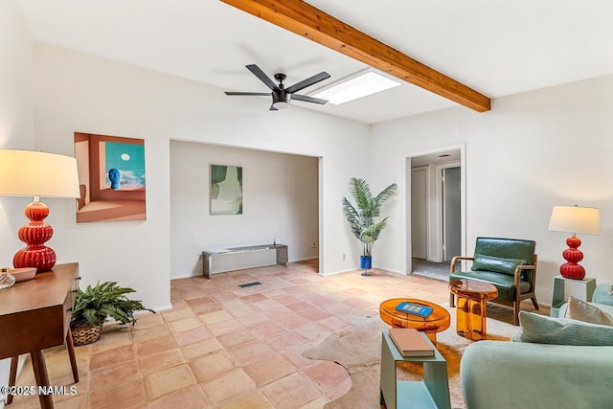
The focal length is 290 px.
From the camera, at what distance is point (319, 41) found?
2432 mm

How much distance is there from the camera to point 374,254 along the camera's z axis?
6027mm

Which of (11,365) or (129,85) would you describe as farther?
(129,85)

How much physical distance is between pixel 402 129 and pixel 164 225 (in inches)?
176

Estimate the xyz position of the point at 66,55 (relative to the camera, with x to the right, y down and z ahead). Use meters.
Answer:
(-2.57, -1.60, 3.05)

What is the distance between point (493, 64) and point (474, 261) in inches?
97.7

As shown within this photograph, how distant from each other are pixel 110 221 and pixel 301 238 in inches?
162

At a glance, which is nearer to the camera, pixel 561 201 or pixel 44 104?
pixel 44 104

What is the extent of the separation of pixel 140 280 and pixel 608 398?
3.98 metres

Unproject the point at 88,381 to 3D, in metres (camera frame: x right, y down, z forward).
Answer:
(-1.68, 1.36, 2.19)

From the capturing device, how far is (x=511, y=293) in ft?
10.6

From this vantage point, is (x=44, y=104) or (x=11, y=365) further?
(x=44, y=104)

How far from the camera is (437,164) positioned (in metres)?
6.71

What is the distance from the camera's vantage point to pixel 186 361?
248 centimetres

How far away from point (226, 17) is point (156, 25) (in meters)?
0.69

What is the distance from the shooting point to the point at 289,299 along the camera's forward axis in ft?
13.3

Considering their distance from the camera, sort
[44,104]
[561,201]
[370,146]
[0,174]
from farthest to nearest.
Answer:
[370,146] → [561,201] → [44,104] → [0,174]

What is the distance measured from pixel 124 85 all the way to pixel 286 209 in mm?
3890

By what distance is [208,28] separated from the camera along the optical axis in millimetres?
2633

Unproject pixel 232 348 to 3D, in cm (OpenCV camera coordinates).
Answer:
(-70, 136, 271)

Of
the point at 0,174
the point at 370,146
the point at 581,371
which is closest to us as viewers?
the point at 581,371

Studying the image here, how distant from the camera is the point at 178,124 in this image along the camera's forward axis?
12.3 feet

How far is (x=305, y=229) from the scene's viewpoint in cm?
684
